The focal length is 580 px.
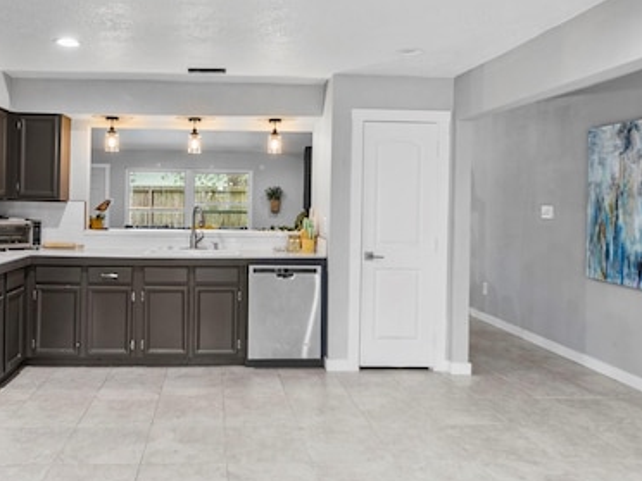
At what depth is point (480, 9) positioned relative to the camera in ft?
10.2

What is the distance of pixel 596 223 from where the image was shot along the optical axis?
4.93 meters

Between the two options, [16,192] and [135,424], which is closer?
[135,424]

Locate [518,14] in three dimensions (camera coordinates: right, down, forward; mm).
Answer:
(1044, -1217, 3197)

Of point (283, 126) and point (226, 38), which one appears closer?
point (226, 38)

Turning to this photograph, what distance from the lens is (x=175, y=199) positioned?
874cm

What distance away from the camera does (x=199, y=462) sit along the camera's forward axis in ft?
9.62

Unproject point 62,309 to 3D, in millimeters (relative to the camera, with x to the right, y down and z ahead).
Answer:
(-2067, 556, 4412)

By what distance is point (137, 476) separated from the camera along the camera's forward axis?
2.74 m

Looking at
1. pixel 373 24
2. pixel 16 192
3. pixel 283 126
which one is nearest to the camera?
pixel 373 24

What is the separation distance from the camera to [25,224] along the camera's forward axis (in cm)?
466

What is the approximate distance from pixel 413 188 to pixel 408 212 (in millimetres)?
200

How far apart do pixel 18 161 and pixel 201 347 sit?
2220 millimetres

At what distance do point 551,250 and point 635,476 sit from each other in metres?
2.73

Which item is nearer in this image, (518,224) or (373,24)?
(373,24)

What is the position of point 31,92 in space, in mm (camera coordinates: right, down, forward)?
(-2458, -1262, 4565)

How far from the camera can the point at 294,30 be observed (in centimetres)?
334

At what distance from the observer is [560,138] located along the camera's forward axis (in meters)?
5.45

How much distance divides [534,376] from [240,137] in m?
4.58

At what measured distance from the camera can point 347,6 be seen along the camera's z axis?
9.76 ft

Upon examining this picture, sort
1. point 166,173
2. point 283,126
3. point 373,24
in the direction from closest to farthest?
point 373,24
point 283,126
point 166,173

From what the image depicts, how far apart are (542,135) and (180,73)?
3.42 meters

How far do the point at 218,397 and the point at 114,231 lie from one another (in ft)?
6.77
